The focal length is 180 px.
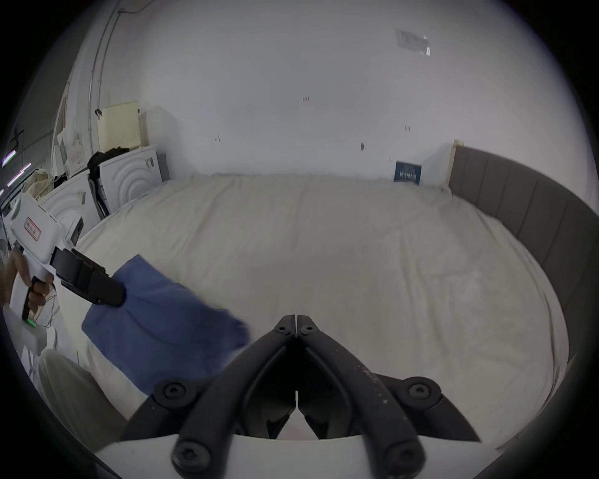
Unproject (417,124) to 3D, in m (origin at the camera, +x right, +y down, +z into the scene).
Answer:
(0.701, -0.687, 0.756)

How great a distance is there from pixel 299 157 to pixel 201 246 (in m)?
0.877

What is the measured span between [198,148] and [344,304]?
1.457 meters

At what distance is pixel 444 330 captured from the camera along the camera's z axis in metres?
0.190

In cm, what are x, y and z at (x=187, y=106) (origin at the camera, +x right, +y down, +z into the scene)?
(-87.2, -103.1, 92.8)

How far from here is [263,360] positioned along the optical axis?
0.062 meters

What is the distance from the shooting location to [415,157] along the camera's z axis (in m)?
0.864

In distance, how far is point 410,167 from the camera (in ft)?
2.979

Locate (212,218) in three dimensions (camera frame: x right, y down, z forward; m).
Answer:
(-0.263, -0.066, 0.495)

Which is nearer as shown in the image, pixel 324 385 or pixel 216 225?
pixel 324 385

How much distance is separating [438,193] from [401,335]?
33.64 inches

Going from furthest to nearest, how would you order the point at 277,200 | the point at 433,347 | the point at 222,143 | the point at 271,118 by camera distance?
the point at 222,143, the point at 271,118, the point at 277,200, the point at 433,347

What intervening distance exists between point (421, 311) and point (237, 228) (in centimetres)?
44.0

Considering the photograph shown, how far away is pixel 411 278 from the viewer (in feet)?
0.928

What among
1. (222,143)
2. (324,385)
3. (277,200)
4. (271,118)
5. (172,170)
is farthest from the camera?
(172,170)

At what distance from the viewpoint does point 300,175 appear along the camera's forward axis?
952mm

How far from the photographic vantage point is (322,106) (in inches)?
33.03

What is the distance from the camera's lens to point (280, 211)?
52.0cm

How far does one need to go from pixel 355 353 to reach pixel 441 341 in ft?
0.451

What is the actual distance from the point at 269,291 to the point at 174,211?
21.55 inches

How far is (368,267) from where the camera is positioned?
1.038ft

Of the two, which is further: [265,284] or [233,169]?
[233,169]

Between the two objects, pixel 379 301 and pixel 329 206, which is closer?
pixel 379 301
